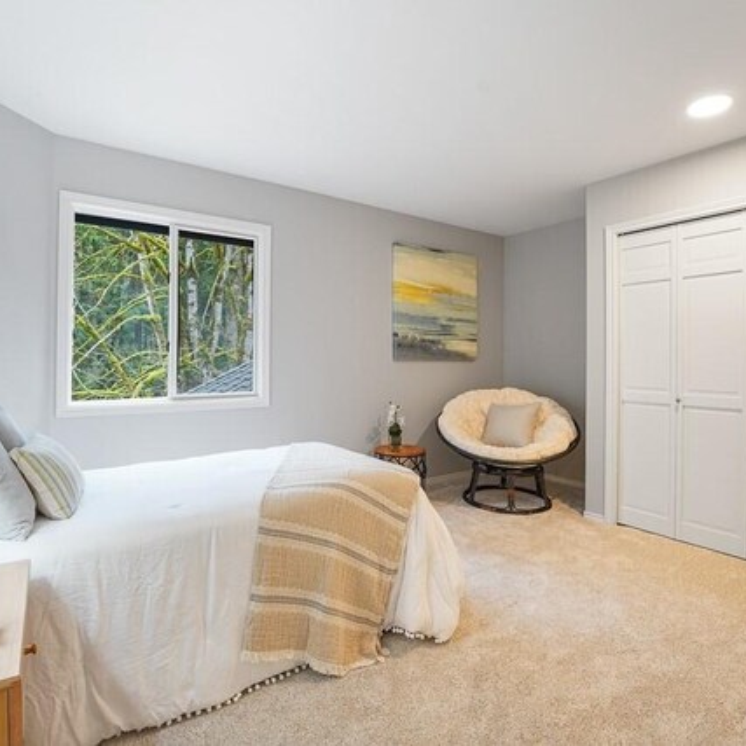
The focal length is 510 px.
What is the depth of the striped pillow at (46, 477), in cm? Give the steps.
Endpoints: (32, 437), (72, 516)
Physical size ~ 28.8 cm
Size in the image = sqrt((72 - 32)**2 + (516 - 437)**2) = 89 px
Depth = focal length * physical size / size in the image = 510 * 28.8 / 89 = 165.0 cm
